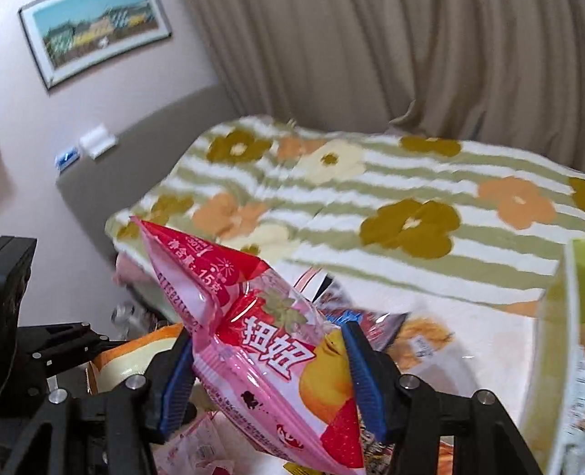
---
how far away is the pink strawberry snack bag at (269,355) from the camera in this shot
Roughly 8.7 cm.
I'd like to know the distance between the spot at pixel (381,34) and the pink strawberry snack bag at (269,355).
Straight line: 132.0 cm.
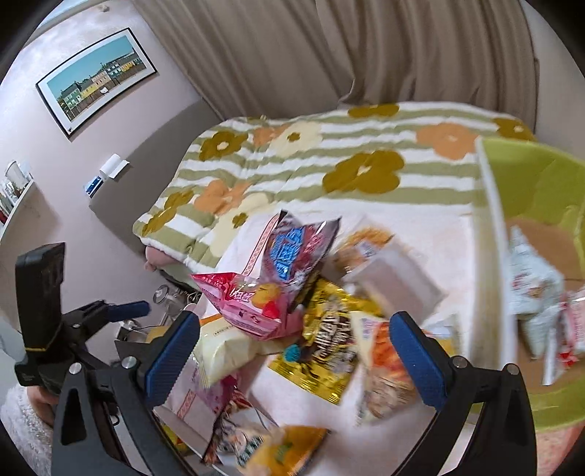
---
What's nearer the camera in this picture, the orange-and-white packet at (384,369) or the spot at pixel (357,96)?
The closer one is the orange-and-white packet at (384,369).
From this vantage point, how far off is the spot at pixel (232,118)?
The spot at pixel (232,118) sits about 129.8 cm away.
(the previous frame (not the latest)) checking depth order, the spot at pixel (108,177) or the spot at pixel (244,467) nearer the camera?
The spot at pixel (244,467) is closest.
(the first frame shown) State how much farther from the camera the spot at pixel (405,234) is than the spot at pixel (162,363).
Around 57.8 cm, I think.
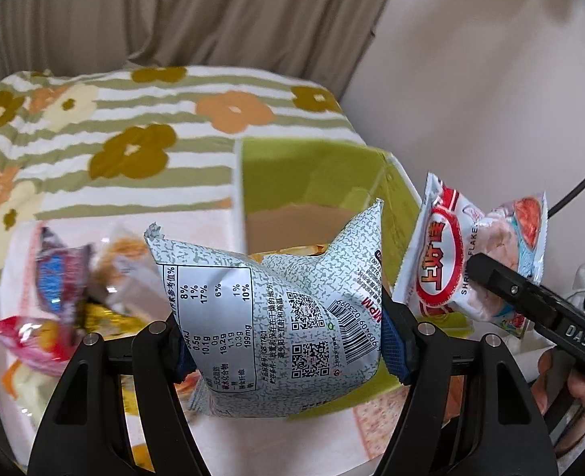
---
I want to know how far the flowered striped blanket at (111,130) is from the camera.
Roughly 61.3 cm from the viewpoint.
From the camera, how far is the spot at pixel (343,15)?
That's 85.0 cm.
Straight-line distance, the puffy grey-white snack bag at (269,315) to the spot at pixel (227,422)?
Straight line: 26.5 cm.
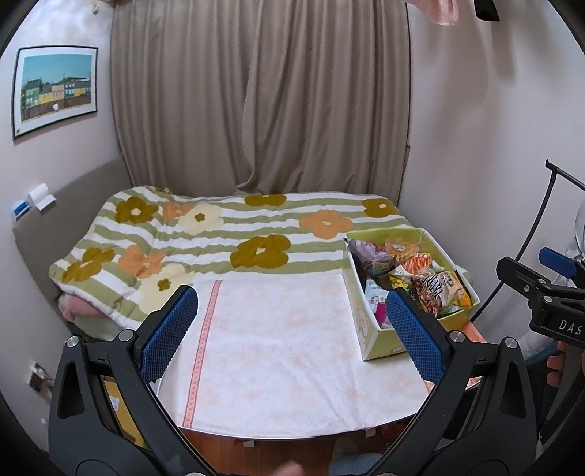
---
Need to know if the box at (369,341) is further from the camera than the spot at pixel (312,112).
No.
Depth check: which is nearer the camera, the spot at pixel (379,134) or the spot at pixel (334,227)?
The spot at pixel (334,227) is closer.
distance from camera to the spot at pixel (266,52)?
Estimated at 116.2 cm.
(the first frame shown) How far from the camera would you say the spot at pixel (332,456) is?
7.1 cm, roughly.
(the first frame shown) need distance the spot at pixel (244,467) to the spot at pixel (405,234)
Around 60.4 cm.
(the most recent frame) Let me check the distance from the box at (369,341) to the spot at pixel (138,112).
Just about 187.9 cm.
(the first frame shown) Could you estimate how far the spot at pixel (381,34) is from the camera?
Around 93.8 cm.
